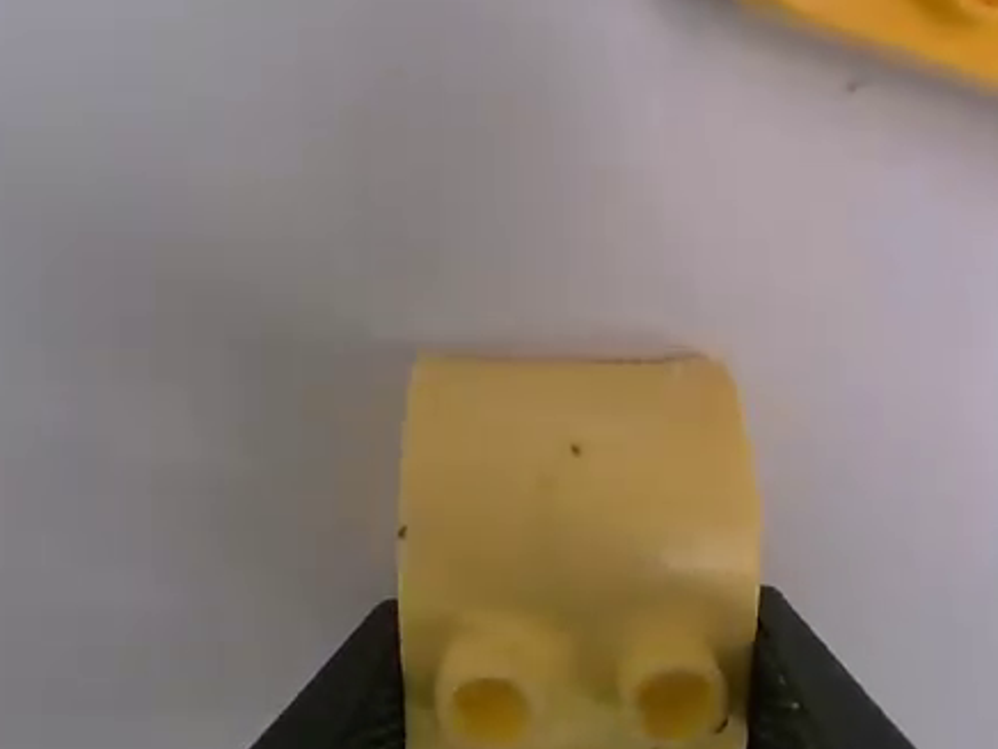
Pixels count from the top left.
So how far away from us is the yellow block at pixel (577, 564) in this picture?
Approximately 7.2 cm
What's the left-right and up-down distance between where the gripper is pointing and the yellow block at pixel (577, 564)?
Left 0.0 cm, then up 2.3 cm
